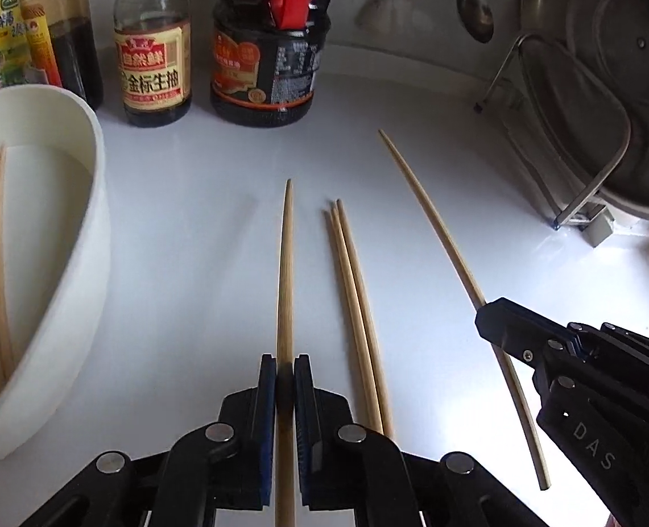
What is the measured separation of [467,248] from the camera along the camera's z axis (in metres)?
0.287

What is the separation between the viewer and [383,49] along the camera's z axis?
38.3cm

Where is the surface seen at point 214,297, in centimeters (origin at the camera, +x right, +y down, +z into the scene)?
(-6.8, 2.1, 20.8)

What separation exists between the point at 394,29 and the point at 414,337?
36.6 centimetres

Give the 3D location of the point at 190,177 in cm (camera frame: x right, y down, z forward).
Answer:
(-10.3, -6.8, 25.3)

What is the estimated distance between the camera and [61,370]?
0.122 metres

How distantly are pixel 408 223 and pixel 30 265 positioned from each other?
280 mm

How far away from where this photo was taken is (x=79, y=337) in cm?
13.4

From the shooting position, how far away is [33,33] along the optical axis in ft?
0.533

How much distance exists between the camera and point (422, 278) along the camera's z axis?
0.257 m

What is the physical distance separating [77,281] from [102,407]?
3.37 inches

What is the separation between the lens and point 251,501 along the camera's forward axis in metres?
0.061

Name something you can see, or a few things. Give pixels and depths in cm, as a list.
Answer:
- white worktop (193, 261): 21.7 cm

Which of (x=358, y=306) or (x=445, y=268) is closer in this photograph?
(x=358, y=306)

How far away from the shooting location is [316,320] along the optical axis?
218 millimetres

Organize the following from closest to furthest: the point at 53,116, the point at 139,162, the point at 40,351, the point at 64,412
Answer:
the point at 40,351 → the point at 64,412 → the point at 53,116 → the point at 139,162

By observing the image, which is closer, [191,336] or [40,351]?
[40,351]

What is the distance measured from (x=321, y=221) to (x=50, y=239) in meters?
0.193
